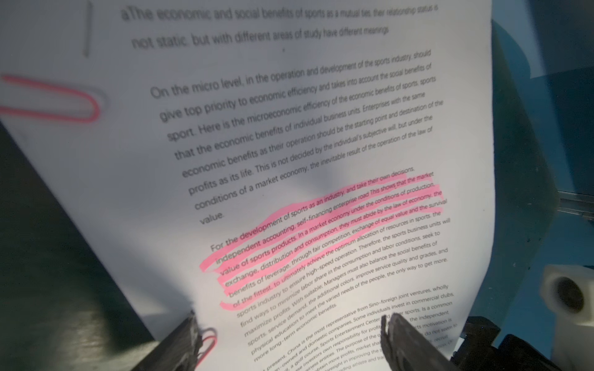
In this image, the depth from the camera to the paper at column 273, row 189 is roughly 96 mm.
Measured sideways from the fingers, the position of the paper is 9 mm to the left.
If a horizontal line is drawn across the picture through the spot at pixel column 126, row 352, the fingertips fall above it.
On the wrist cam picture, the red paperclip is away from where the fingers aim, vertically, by 88 mm up.
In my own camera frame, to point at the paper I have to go up.
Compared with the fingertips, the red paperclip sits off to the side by 64 mm to the left.
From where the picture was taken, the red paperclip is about 57 mm away.
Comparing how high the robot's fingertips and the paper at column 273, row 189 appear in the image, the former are lower.
